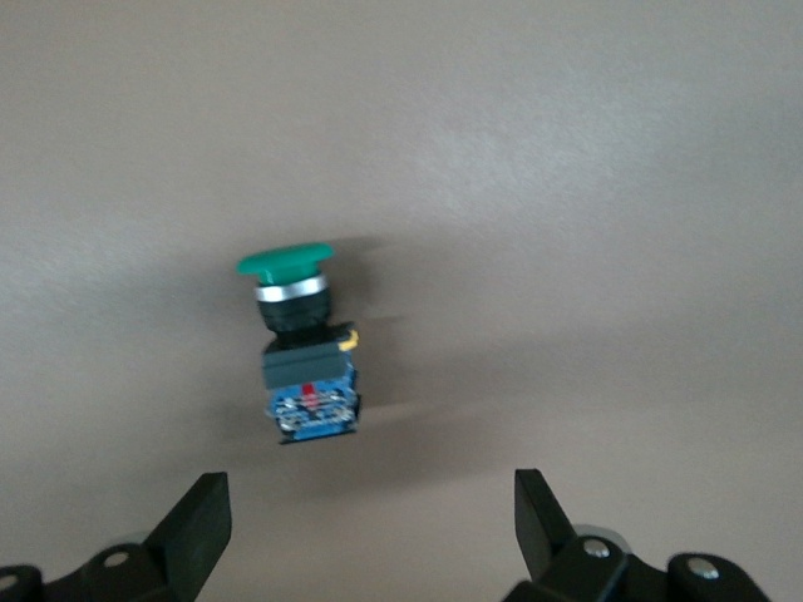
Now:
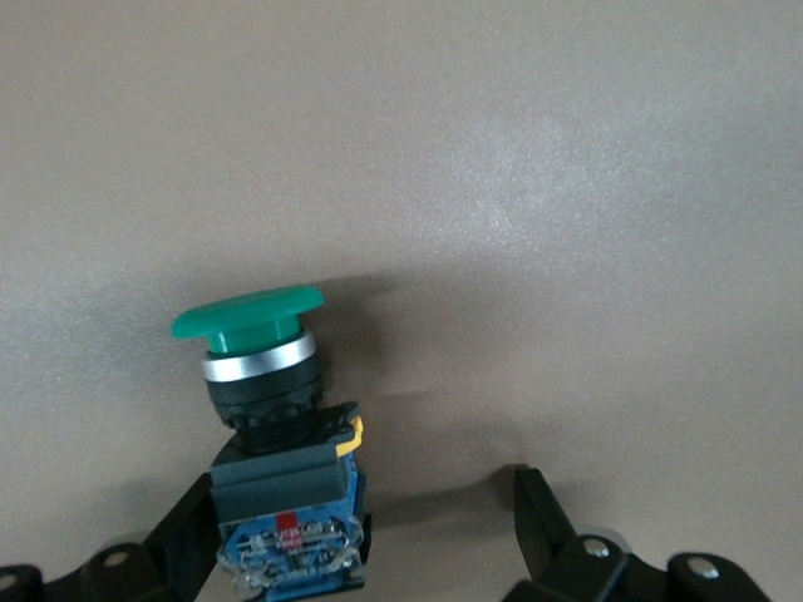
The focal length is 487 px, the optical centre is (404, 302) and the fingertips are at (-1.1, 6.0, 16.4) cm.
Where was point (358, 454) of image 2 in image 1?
[353, 356]
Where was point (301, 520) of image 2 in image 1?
[317, 389]
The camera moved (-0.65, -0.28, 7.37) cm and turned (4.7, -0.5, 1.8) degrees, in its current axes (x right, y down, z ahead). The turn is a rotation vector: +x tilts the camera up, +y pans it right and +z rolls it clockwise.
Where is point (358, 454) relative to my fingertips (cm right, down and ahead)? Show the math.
Match in image 1: (353, 356)
Lens distortion: small
Without the rotation = (353, 356) rotated by (-4.7, 0.5, -1.8) degrees = (359, 398)
Disparity in y = 398 - 454 = -56 px
Pixels from centre = 398 - 302 = 96 px
Depth = (focal length × move down - pixels from centre × move ahead) / disparity = (487 × (-0.28) - 96 × 7.37) / (-56) = (-136.36 - 707.52) / (-56) = -843.88 / (-56) = 15.1 cm
Right of the camera = (x - centre x) × depth / focal length = (358 - 404) × 15.1 / 487 = -1.4 cm
Down from the camera = (y - centre y) × depth / focal length = (454 - 302) × 15.1 / 487 = 4.7 cm
Offset = (right, down, depth) - fingertips = (-1.4, 4.7, 15.1) - (-1.1, 6.0, 16.4) = (-0.3, -1.3, -1.3) cm
Between the fingers? maybe
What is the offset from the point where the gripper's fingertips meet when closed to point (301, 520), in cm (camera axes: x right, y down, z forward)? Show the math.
Match in image 1: (317, 389)
Lens distortion: small
Without the rotation = (317, 389) rotated by (-4.7, 0.5, -1.8) degrees = (323, 433)
Disparity in y = 433 - 520 = -87 px
Pixels from centre = 433 - 302 = 131 px
Depth = (focal length × move down - pixels from centre × move ahead) / disparity = (487 × (-0.28) - 131 × 7.37) / (-87) = (-136.36 - 965.47) / (-87) = -1101.83 / (-87) = 12.7 cm
Right of the camera = (x - centre x) × depth / focal length = (301 - 404) × 12.7 / 487 = -2.7 cm
Down from the camera = (y - centre y) × depth / focal length = (520 - 302) × 12.7 / 487 = 5.7 cm
Offset = (right, down, depth) - fingertips = (-2.7, 5.7, 12.7) - (-1.1, 6.0, 16.4) = (-1.6, -0.3, -3.7) cm
Between the fingers? maybe
